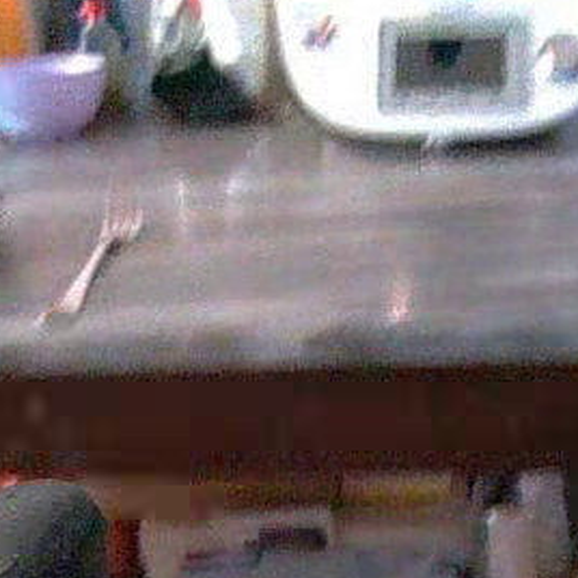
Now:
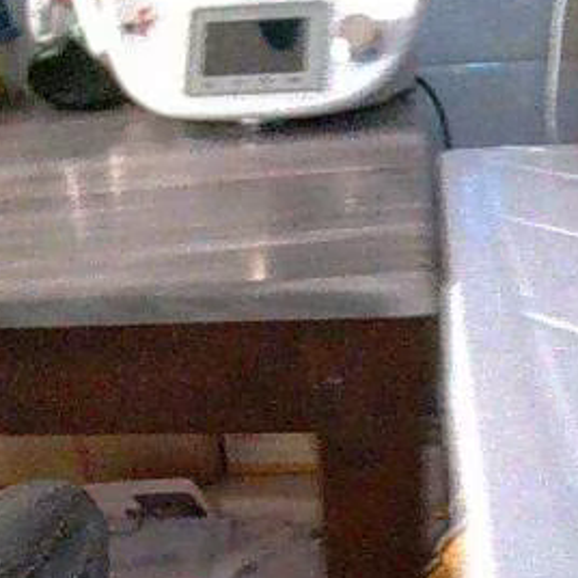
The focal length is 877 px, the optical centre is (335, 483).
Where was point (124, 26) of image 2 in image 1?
[306, 39]
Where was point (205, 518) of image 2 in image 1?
[328, 550]
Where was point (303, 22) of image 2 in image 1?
[500, 38]
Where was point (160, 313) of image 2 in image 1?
[556, 351]
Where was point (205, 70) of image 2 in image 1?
[396, 86]
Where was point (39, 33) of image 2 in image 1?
[162, 42]
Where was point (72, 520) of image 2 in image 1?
on the gripper
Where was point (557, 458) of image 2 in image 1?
out of view
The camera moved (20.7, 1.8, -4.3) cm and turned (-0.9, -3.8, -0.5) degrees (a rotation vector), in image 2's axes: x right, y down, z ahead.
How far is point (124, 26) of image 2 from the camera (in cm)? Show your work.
Same point in image 1: (306, 39)
Lens distortion: small
Without the rotation = (306, 39) rotated by (0.9, 3.8, 0.5) degrees = (368, 21)
Disparity in x = 368 - 124 = 244 px
Pixels from centre = 368 - 335 = 33 px
Depth = (focal length * move right - pixels from centre * move ahead) / disparity = (877 * 20.7 - 33 * (-4.3)) / 244 = (18153.9 - (-141.9)) / 244 = 18295.8 / 244 = 75.0 cm
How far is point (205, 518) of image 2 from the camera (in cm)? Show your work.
Same point in image 1: (328, 550)
Lens distortion: small
Without the rotation = (328, 550) rotated by (0.9, 3.8, 0.5) degrees = (386, 536)
Disparity in x = 386 - 205 = 181 px
Pixels from centre = 386 - 335 = 51 px
Depth = (focal length * move right - pixels from centre * move ahead) / disparity = (877 * 20.7 - 51 * (-4.3)) / 181 = (18153.9 - (-219.3)) / 181 = 18373.2 / 181 = 101.5 cm
